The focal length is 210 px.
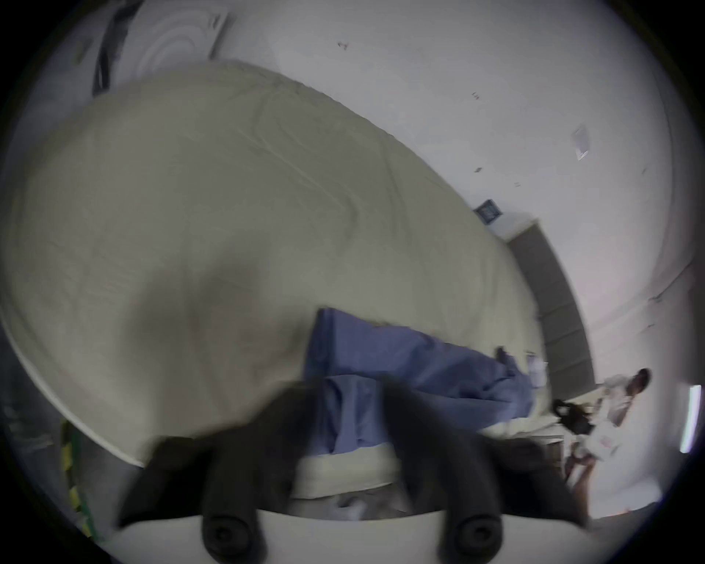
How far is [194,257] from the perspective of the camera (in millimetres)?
151

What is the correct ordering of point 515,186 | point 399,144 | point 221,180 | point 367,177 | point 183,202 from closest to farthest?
point 183,202 → point 221,180 → point 367,177 → point 399,144 → point 515,186

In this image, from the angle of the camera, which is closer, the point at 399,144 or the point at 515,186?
the point at 399,144

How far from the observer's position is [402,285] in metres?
0.298

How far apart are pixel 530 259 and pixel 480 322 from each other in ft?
3.462

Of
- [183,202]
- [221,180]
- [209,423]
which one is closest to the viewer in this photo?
[209,423]

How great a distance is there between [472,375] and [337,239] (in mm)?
264

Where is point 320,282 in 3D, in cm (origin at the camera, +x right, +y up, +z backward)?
(-3.4, 0.0, -21.9)

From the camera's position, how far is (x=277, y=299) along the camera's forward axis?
184mm

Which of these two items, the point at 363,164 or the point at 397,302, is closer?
the point at 397,302

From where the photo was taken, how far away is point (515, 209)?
108.9 cm

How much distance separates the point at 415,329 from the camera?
274 millimetres

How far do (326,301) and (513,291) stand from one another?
964 millimetres

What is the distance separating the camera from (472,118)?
2.381ft

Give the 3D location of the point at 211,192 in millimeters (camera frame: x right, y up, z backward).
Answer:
(-158, 101, -185)

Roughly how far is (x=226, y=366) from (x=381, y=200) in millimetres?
365

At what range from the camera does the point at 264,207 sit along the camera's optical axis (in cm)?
21.9

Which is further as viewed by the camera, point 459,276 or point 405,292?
point 459,276

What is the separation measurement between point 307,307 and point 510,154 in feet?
4.461

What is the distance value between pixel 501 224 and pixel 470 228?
0.805m

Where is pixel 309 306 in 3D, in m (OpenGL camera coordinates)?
(-0.042, -0.023, -0.200)

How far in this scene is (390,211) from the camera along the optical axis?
1.237 feet

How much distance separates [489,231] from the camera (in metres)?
0.988
